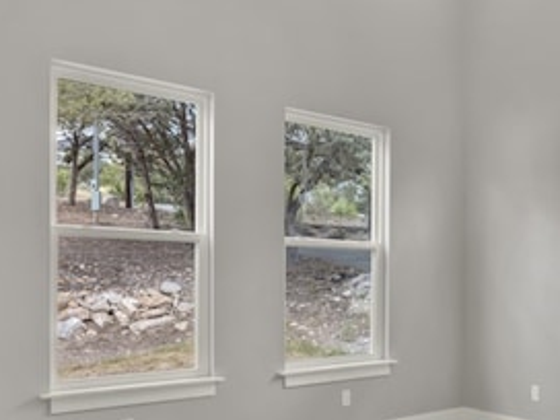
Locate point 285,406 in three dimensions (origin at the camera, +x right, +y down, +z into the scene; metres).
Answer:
(0.04, 1.28, 4.24)

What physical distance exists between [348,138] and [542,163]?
4.64 ft

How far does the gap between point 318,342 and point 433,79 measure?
224 centimetres

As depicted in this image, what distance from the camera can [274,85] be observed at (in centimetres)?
444

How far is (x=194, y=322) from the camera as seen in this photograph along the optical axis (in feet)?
13.5

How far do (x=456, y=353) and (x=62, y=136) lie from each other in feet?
10.3

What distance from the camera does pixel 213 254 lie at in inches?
162

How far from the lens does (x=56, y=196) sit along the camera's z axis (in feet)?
12.6

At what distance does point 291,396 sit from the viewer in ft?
14.0

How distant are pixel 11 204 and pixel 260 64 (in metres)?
1.68

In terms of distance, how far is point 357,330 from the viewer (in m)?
4.73

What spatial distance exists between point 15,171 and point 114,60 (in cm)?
80

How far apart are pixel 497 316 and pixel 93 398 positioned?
2.83 metres

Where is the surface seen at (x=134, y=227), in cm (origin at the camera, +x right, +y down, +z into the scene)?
(-79, 12, 402)

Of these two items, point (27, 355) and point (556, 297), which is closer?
point (27, 355)

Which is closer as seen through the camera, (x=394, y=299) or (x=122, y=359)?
(x=122, y=359)

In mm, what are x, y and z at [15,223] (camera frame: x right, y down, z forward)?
(-1260, 91, 3635)

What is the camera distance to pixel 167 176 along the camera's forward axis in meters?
4.14

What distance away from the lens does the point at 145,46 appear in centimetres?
404

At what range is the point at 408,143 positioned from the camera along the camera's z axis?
4.98 m
